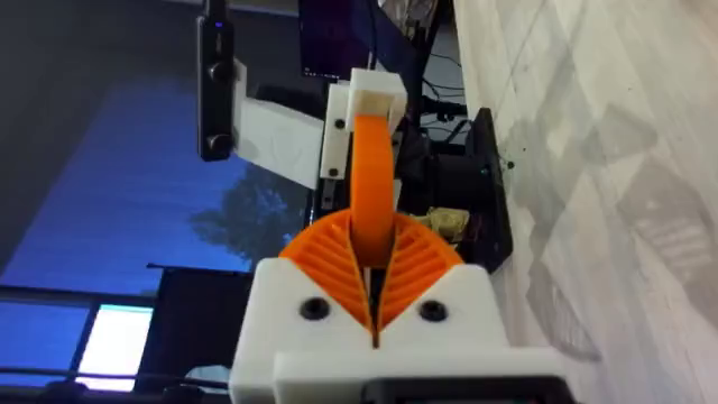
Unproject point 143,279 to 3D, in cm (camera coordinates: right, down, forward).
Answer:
(-124.0, 47.3, 230.1)

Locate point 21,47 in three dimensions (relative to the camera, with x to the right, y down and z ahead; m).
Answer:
(-2.473, -1.072, 2.962)

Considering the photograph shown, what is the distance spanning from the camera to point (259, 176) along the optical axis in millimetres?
2725

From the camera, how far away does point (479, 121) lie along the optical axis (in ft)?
1.70

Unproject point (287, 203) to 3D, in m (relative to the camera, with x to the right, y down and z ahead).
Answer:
(-0.494, 0.051, 2.655)

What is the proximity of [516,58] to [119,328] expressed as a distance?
243.6 centimetres

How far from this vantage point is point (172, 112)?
2871 mm

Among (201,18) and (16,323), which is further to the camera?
(16,323)

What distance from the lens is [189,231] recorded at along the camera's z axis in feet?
8.14

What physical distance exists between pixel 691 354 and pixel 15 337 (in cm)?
278.2

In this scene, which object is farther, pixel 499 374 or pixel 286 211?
pixel 286 211

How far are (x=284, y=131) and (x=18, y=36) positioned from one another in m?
3.79

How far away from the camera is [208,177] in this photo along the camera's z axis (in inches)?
105.19

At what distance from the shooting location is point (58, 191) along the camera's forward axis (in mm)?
2477

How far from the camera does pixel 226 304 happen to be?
6.331 feet

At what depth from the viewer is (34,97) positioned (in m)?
2.77

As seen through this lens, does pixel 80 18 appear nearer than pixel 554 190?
No

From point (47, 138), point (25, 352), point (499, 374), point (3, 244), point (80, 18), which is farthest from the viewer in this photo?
point (80, 18)

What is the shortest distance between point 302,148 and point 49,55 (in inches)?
140.48

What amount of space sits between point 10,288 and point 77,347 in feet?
1.66

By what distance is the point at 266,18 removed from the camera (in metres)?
3.48

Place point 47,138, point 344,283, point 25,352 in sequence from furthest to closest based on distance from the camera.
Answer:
1. point 47,138
2. point 25,352
3. point 344,283

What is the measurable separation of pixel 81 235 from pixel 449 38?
8.855ft
